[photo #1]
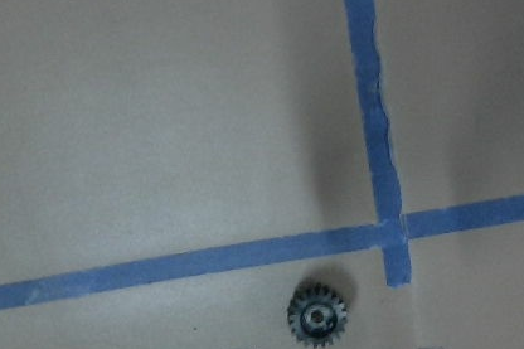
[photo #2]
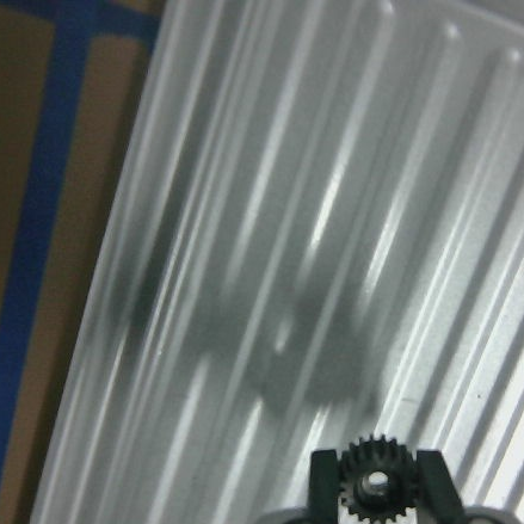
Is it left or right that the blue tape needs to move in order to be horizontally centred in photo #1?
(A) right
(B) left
(B)
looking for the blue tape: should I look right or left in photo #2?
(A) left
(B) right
(A)
